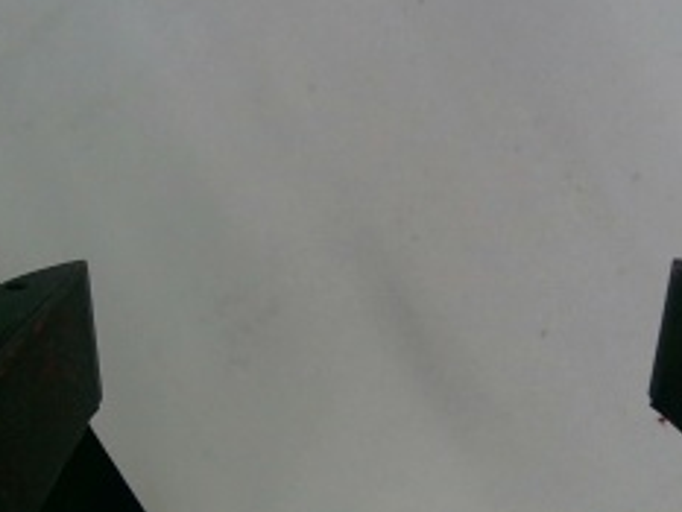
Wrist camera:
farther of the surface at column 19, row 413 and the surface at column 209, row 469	The surface at column 209, row 469.
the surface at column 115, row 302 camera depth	234 millimetres.
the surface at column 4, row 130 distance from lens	229 millimetres.
